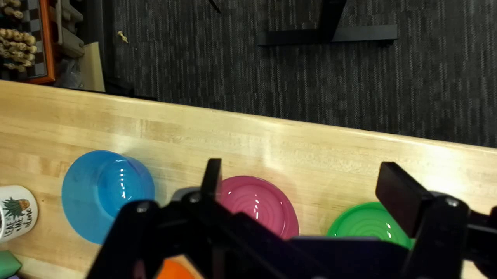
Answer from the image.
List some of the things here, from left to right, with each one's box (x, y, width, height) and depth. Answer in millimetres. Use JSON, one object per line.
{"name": "white mug", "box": [0, 185, 38, 58], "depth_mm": 398}
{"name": "chess board", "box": [0, 0, 48, 81], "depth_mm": 1005}
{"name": "chess piece", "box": [3, 7, 21, 12], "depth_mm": 985}
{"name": "chess piece", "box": [22, 32, 14, 14], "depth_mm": 989}
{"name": "blue plastic cup", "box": [61, 150, 94, 94], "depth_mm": 405}
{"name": "pink plate", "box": [218, 176, 81, 63], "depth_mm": 352}
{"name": "green plate", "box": [327, 202, 87, 47], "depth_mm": 341}

